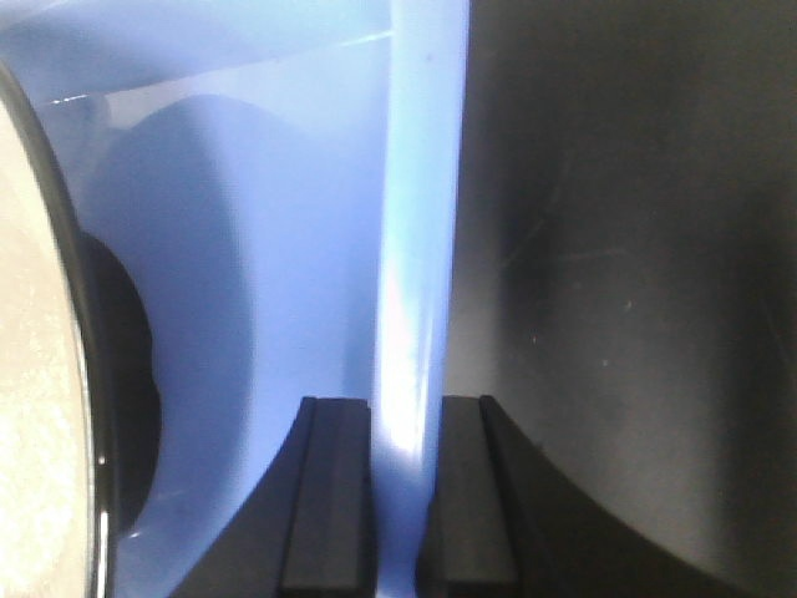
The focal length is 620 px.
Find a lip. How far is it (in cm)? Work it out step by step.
Location: (417, 186)
Opposite edges: (378, 297), (449, 300)
Size in pixels = √((449 − 378)² + (300 − 297)²) = 71 px
True size ≈ 1.0 cm
Depth = focal length × true size / size in pixels = 620 × 1.0 / 71 = 8.7 cm
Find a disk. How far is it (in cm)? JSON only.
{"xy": [31, 374], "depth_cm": 16.8}
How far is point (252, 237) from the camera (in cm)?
17.8
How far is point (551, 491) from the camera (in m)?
0.08
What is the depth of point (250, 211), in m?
0.18
